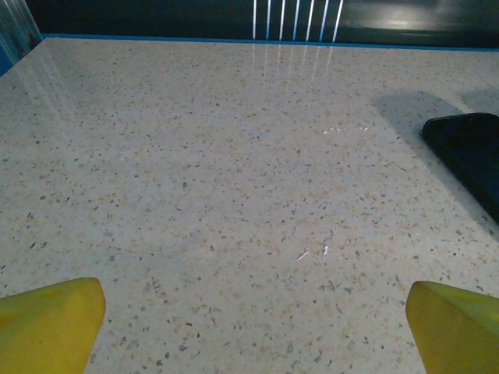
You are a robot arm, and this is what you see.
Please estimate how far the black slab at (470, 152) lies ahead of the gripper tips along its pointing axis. Estimated 16.2 centimetres.
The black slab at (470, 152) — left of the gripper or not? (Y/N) N
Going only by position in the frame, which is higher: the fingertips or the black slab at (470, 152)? In the frame, the black slab at (470, 152) appears higher than the fingertips.
